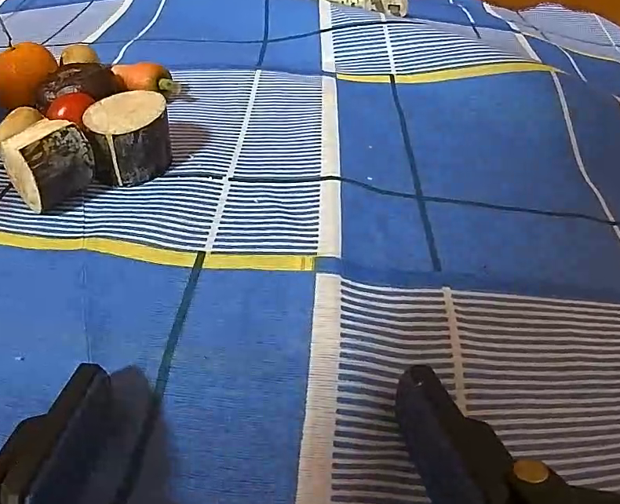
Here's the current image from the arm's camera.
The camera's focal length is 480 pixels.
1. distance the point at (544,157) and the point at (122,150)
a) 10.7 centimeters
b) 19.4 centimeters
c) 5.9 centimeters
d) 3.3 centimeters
b) 19.4 centimeters
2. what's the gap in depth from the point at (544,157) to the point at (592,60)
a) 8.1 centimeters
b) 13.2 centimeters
b) 13.2 centimeters
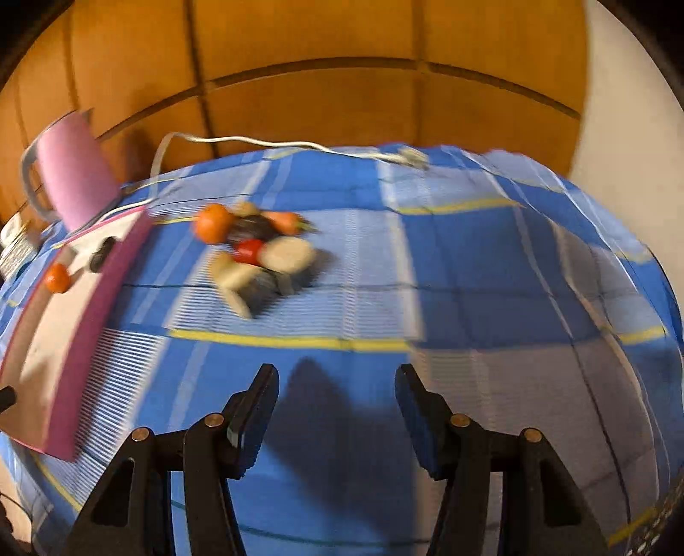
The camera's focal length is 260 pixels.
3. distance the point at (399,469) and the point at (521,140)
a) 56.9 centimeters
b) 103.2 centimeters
a) 56.9 centimeters
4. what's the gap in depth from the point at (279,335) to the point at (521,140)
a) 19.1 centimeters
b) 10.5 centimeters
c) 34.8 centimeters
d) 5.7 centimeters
a) 19.1 centimeters
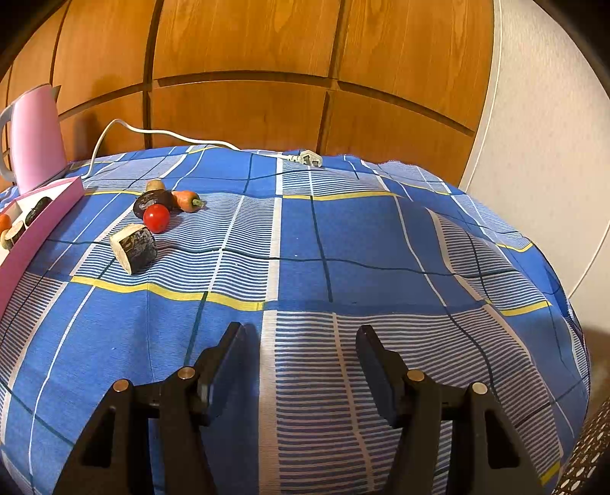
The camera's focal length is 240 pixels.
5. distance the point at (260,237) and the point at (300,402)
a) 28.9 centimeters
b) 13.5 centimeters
b) 13.5 centimeters
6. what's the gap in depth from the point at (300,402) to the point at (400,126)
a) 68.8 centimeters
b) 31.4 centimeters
b) 31.4 centimeters
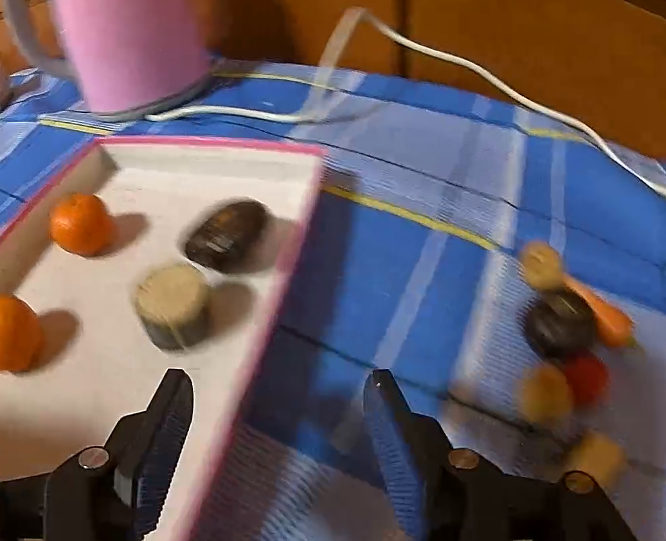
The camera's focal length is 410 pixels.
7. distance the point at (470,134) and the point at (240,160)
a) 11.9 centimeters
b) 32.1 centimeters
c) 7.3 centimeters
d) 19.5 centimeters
d) 19.5 centimeters
